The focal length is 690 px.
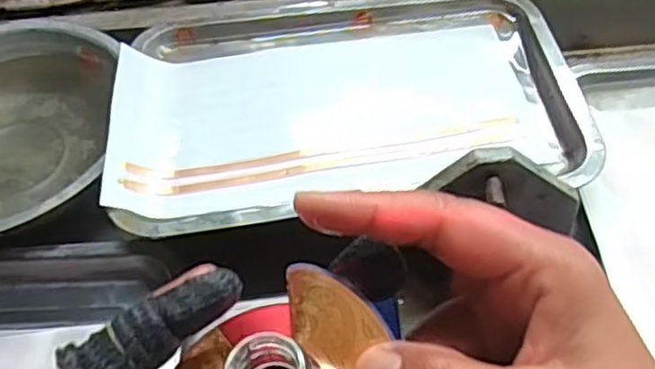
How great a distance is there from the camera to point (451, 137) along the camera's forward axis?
0.446 meters

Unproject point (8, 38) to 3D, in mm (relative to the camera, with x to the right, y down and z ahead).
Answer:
(-249, -114, 540)

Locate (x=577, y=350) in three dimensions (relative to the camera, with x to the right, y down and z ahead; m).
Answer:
(0.071, 0.047, 0.196)

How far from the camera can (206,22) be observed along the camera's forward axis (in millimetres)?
529

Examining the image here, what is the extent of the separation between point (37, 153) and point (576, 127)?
0.388 metres

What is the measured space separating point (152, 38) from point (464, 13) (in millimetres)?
239

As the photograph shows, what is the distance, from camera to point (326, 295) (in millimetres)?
219

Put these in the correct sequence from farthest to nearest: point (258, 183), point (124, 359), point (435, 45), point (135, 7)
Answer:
1. point (135, 7)
2. point (435, 45)
3. point (258, 183)
4. point (124, 359)

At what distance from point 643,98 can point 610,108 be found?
0.028 meters

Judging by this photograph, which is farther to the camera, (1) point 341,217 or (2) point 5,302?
(2) point 5,302

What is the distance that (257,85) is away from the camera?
1.614 ft

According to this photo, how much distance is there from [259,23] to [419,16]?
0.125 metres

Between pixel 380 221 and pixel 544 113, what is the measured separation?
0.922 ft

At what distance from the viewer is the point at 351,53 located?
1.664 ft

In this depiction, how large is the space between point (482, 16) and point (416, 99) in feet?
0.320

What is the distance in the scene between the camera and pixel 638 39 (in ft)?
1.976

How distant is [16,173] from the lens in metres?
0.512

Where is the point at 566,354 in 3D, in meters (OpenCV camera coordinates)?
(0.069, 0.049, 0.197)

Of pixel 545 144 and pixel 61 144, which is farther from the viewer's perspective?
pixel 61 144

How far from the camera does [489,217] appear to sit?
20.9 centimetres

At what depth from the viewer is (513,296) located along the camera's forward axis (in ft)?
0.686

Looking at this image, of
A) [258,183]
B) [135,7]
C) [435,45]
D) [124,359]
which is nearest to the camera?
[124,359]

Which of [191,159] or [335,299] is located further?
[191,159]
